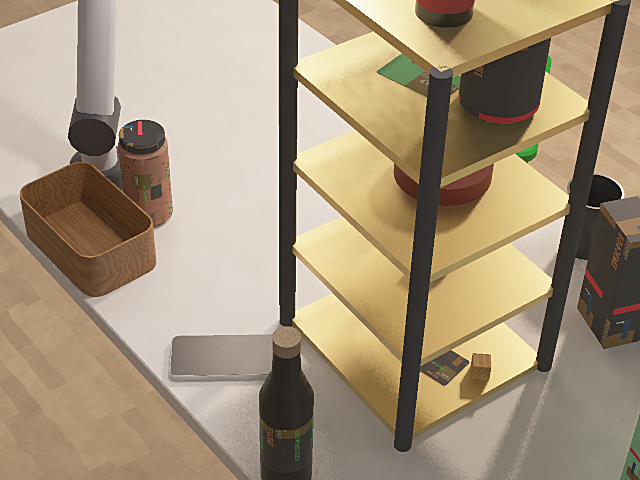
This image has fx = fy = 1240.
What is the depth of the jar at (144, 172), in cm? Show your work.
Physical span ≈ 13.4 cm
Endpoints: (140, 120), (149, 215)
Span in pixels = √((149 - 140)² + (215 - 120)²) = 95 px
Depth = focal length · physical span / span in pixels = 1240 · 13.4 / 95 = 174.9 cm
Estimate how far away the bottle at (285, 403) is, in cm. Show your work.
Physical span ≈ 5.8 cm
Endpoints: (259, 403), (313, 403)
Span in pixels = 313 - 259 = 54 px
Depth = focal length · physical span / span in pixels = 1240 · 5.8 / 54 = 133.2 cm
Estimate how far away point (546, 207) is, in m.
1.383
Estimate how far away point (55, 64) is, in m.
2.048
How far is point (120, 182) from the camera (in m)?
1.798
